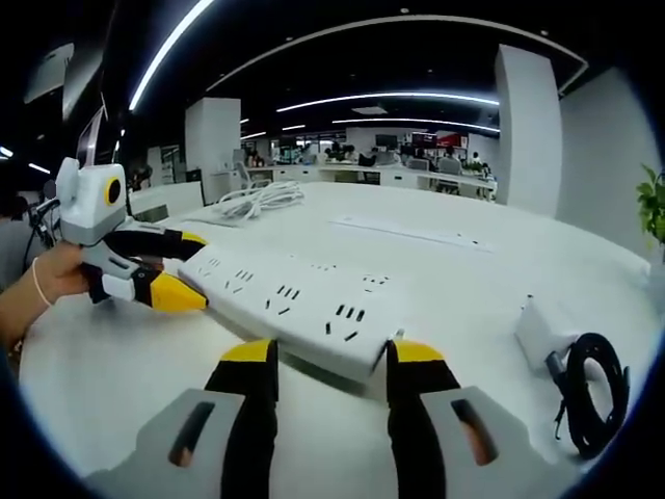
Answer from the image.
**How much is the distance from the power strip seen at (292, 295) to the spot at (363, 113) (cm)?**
Approximately 588.1 centimeters.

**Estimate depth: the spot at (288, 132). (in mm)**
Approximately 5075 millimeters.

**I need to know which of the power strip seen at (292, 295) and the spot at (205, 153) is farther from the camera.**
The spot at (205, 153).

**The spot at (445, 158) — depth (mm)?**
Approximately 3483 millimeters.

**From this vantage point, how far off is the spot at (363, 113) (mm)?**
Approximately 4819 millimeters.

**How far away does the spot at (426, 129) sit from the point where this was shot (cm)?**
Approximately 451.8 centimeters.

